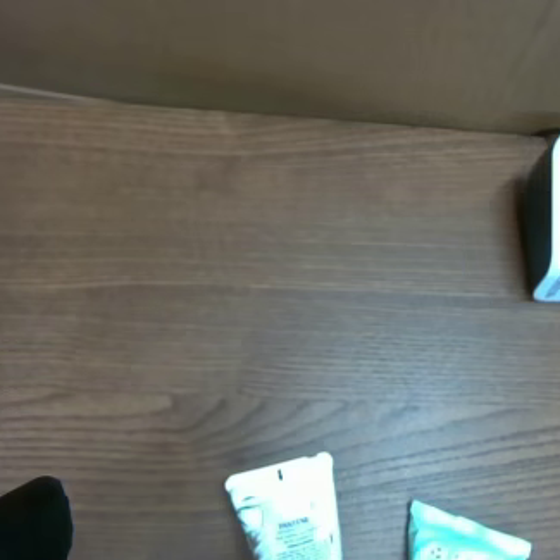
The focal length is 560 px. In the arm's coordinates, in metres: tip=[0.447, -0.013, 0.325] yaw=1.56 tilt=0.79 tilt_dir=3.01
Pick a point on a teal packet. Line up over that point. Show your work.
Teal packet: at (467, 559)
Going straight down, the gripper lands at: (293, 502)
Offset right in the image ≈ 0.122 m
Offset up in the image ≈ -0.036 m
Image right, in the arm's axes = (cos(yaw), sin(yaw)) = (cos(1.56), sin(1.56)) = (0.011, 1.000)
Image up, in the arm's axes = (-sin(yaw), cos(yaw)) = (-1.000, 0.011)
Move = offset right × image right + offset up × image up = 0.122 × (0.011, 1.000) + (-0.036) × (-1.000, 0.011) = (0.037, 0.122) m
Target = tip + move = (0.447, -0.013) + (0.037, 0.122) = (0.484, 0.109) m
Distance to move = √(0.037² + 0.122²) = 0.127 m
Lined up before the move (within 0.02 m)? 0.127 ≥ 0.02, so no
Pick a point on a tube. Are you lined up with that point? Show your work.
Tube: at (280, 493)
Going straight down, the gripper lands at: (293, 502)
Offset right in the image ≈ -0.009 m
Offset up in the image ≈ 0.006 m
Image right, in the arm's axes = (cos(yaw), sin(yaw)) = (cos(1.56), sin(1.56)) = (0.011, 1.000)
Image up, in the arm's axes = (-sin(yaw), cos(yaw)) = (-1.000, 0.011)
Move = offset right × image right + offset up × image up = -0.009 × (0.011, 1.000) + 0.006 × (-1.000, 0.011) = (-0.006, -0.009) m
Target = tip + move = (0.447, -0.013) + (-0.006, -0.009) = (0.441, -0.022) m
Distance to move = √((-0.006)² + (-0.009)²) = 0.011 m
Lined up (within 0.02 m)? 0.011 < 0.02, so yes
